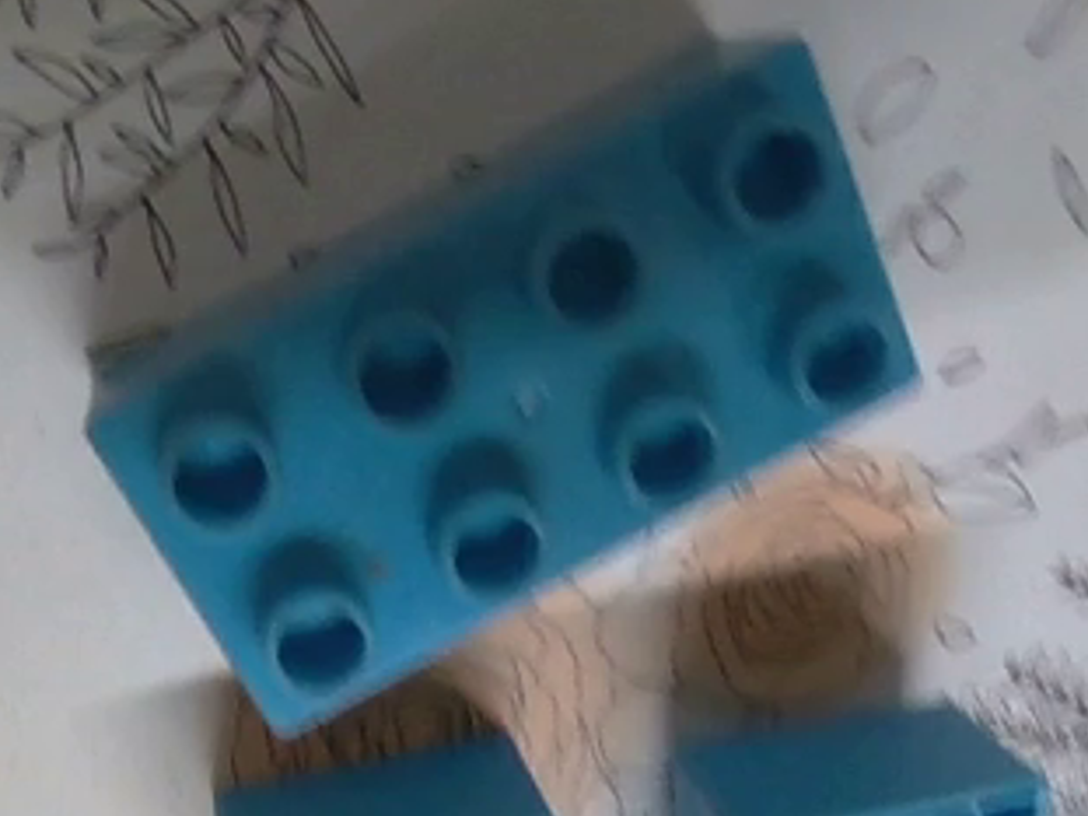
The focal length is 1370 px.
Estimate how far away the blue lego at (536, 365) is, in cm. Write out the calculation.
Physical span: about 6.2 cm
Opposite edges: (173, 570), (856, 185)
Span in pixels = sqrt((856 - 173)^2 + (570 - 185)^2) = 784 px
Depth = focal length * physical span / span in pixels = 1370 * 6.2 / 784 = 10.8 cm
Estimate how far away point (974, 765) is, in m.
0.134
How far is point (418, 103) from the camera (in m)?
0.118
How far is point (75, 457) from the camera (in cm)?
12.4
